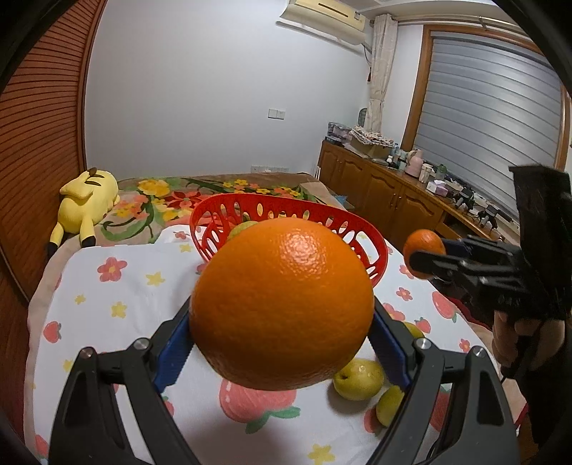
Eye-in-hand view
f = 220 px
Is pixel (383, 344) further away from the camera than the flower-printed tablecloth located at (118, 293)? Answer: no
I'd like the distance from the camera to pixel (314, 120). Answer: From the look of it, pixel (314, 120) is 210.9 centimeters from the camera.
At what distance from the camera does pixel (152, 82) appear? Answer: From the viewpoint of this photo, pixel (152, 82) is 127.5 centimeters away.
